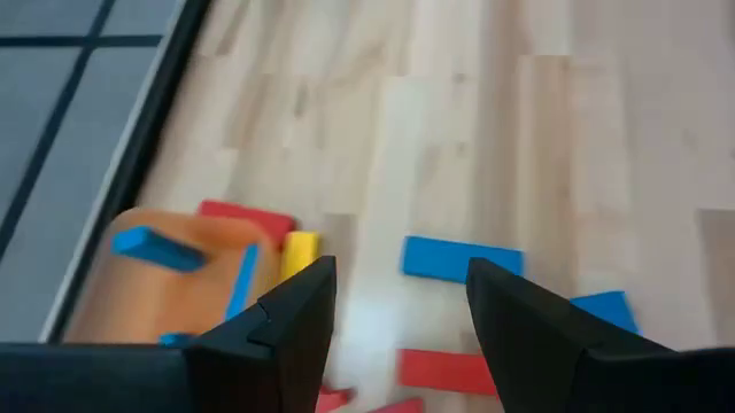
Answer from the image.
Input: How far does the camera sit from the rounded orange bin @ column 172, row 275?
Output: 13.1 inches
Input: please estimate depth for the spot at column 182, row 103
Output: 15.9 inches
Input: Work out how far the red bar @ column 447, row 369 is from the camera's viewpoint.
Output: 10.2 inches
